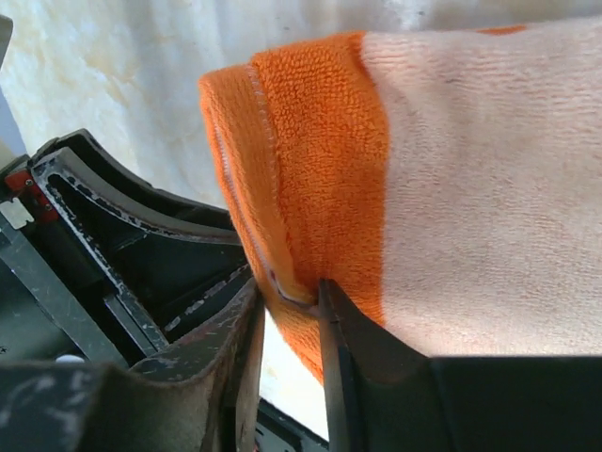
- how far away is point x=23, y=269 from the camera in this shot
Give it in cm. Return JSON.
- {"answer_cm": 13.4}
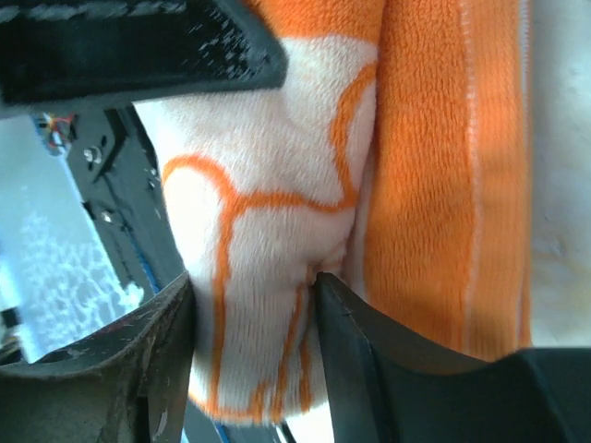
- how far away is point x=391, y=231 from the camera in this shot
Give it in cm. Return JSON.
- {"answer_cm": 13.1}
